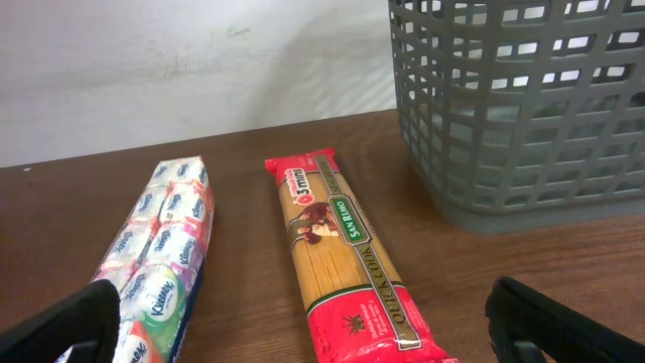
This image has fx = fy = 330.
[request] Say the depth of point (353, 50).
[reply] In this image, the depth of point (353, 50) is roughly 57.3 centimeters.
[request] I want to know how far point (211, 118) is from the camera.
[reply] The camera is separated from point (211, 118) by 59.7 centimeters.
[request] How far from the camera would you say point (344, 88) is?
[reply] The distance from the camera to point (344, 88) is 60.5 centimeters.
[request] Give me the depth of point (41, 158).
[reply] Point (41, 158) has a depth from the camera of 58.8 centimeters.
[request] Say whether point (555, 158) is located less than 51 centimeters from the camera that shot this. (Y/N)
[reply] Y.
[request] How far into the scene is point (289, 22), counting from the camera?
[reply] From the viewpoint of this photo, point (289, 22) is 53.4 centimeters away.
[request] Tell me the distance between point (44, 153) and point (289, 22).
[reply] distance from point (44, 153) to point (289, 22) is roughly 49.7 centimeters
